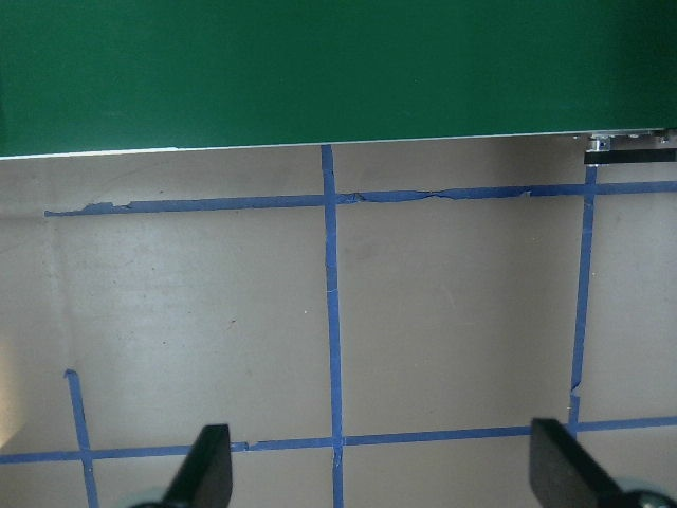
[request] How much more remote from the camera is pixel (480, 388) than pixel (536, 477)?
[reply] 34.1 cm.
[request] Camera-to-pixel (223, 443) range?
[reply] 13.7 cm.
[request] How far does pixel (533, 384) lie from the point of view of this shot?
[reply] 48.3 cm.
[request] More than 73 cm between the camera and pixel (575, 151)?
[reply] No.
[request] How far is it from pixel (533, 384) over to pixel (480, 388)?
[reply] 5.3 cm.
[request] Is pixel (547, 350) less than 100 cm from the camera?
[reply] Yes.
